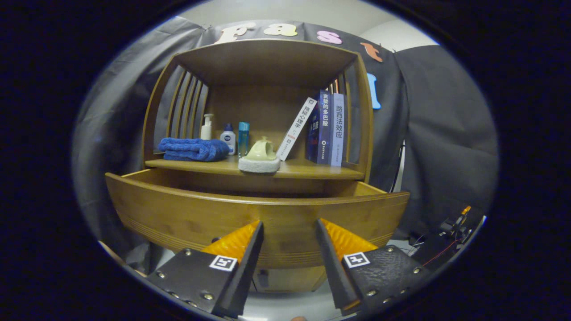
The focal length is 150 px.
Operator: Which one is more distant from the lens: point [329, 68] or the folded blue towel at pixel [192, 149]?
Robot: point [329, 68]
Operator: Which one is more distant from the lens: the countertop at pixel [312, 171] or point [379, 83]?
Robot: point [379, 83]
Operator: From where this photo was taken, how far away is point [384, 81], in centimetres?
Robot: 68.6 centimetres
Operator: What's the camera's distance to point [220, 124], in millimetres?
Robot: 573 millimetres
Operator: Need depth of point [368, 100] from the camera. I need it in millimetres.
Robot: 268 millimetres
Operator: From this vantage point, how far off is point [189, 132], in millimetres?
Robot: 443 millimetres
